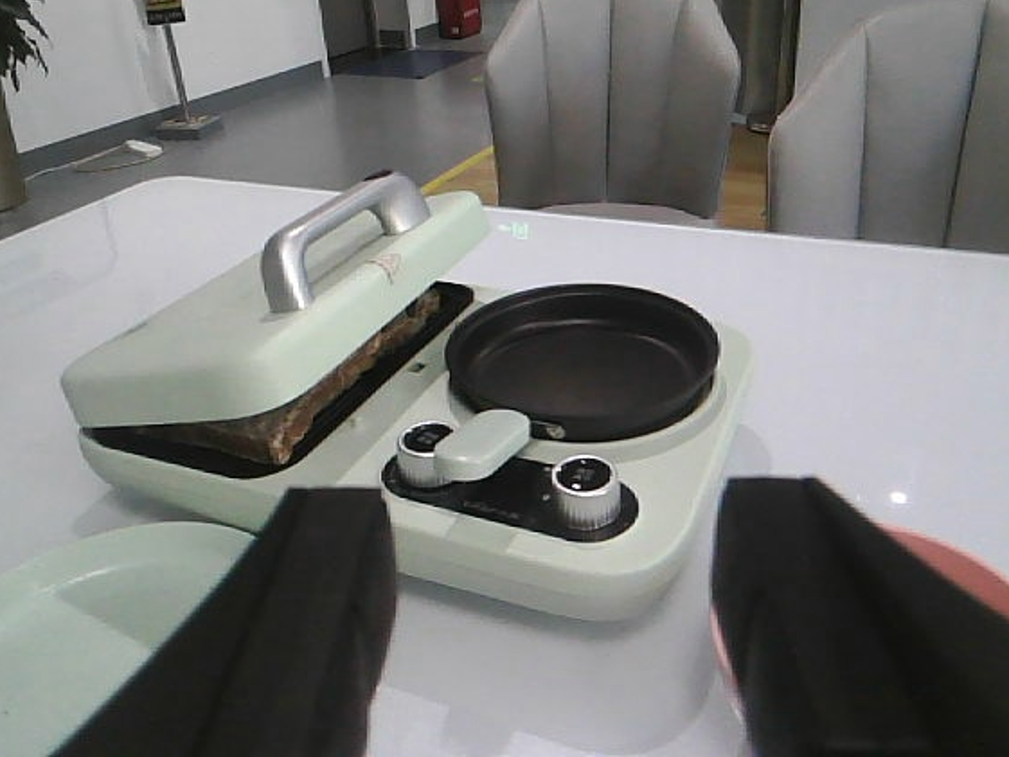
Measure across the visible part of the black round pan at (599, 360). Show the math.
True size ~ 15.7 cm
Edges: (446, 363), (716, 363)
Size in pixels = 716 - 446 = 270 px
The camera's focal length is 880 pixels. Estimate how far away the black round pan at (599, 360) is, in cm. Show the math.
Depth = focal length * true size / size in pixels = 880 * 15.7 / 270 = 51.2 cm
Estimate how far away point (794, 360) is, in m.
0.659
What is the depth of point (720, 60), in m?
1.625
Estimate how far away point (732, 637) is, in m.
0.097
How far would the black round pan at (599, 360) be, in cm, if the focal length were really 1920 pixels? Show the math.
Depth = focal length * true size / size in pixels = 1920 * 15.7 / 270 = 111.6 cm
